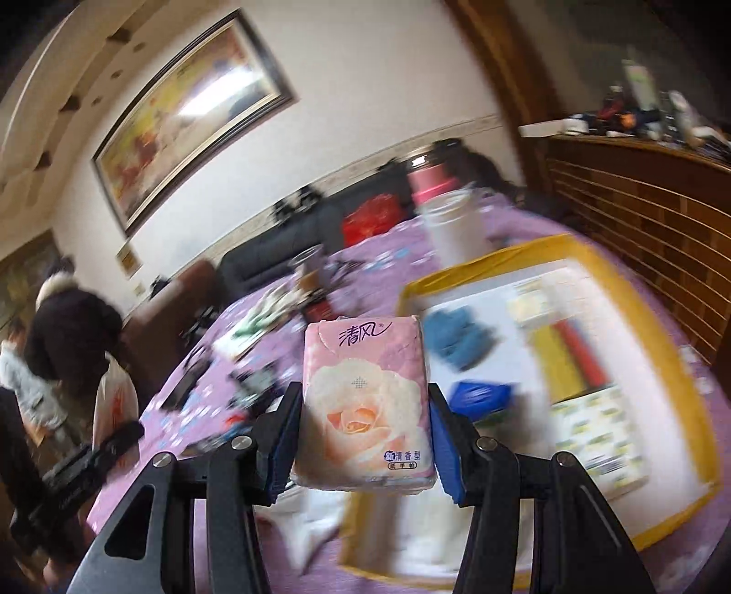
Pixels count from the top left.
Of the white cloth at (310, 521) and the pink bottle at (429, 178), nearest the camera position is the white cloth.
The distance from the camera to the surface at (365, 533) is 5.4 inches.
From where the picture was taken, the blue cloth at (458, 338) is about 9.6 inches away.
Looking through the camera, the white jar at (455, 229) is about 14.1 inches away.
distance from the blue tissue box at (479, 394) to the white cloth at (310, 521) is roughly 6.4 inches
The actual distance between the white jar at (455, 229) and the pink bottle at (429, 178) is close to 6.7 inches.
